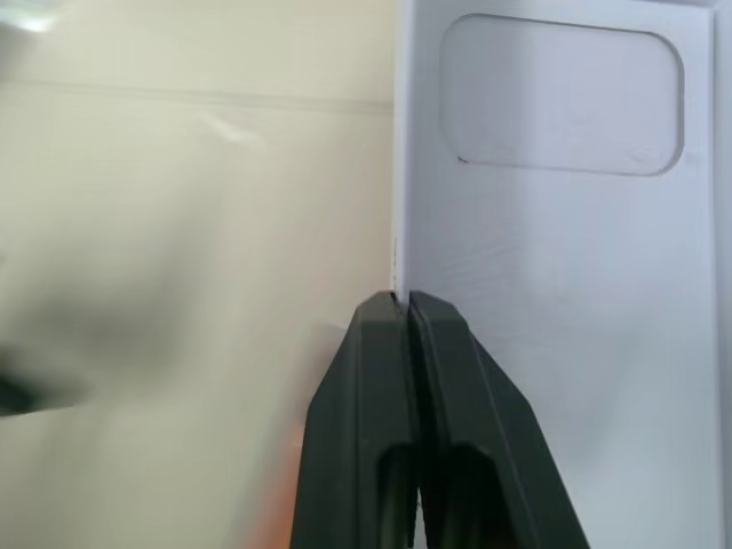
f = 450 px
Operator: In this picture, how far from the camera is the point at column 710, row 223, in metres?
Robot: ~0.127 metres
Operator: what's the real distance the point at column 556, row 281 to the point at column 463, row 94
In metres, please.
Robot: ~0.056 metres
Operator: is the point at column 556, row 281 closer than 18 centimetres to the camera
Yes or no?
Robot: Yes
